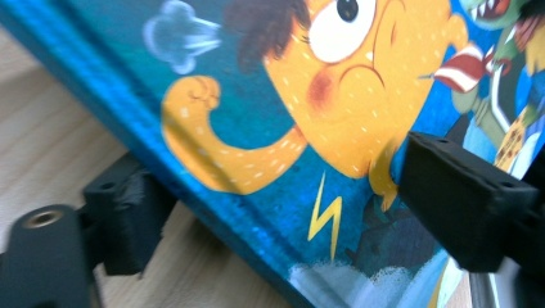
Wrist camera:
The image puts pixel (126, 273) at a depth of 2.6 inches.
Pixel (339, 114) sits 3.4 inches from the camera.
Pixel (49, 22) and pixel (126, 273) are 2.4 inches apart.
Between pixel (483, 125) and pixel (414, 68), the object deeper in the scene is pixel (483, 125).
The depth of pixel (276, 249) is 3.3 inches.
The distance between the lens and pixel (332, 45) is 3.3 inches.
